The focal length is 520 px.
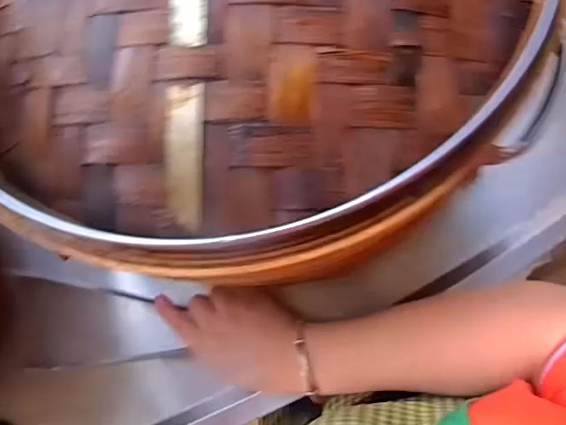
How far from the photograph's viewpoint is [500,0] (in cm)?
24.9

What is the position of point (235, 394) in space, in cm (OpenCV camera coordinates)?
(-4.3, 17.0, 46.3)

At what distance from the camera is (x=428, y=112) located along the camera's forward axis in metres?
0.244

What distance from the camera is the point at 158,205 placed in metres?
0.253

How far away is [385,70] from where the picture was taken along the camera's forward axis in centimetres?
24.3

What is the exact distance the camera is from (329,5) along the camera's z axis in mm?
240

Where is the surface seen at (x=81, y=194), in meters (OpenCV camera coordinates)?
(-0.106, -0.008, 0.260)

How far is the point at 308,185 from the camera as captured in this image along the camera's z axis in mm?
245

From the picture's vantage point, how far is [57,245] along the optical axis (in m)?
0.233

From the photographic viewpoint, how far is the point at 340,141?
244mm

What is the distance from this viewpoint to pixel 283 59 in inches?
9.48
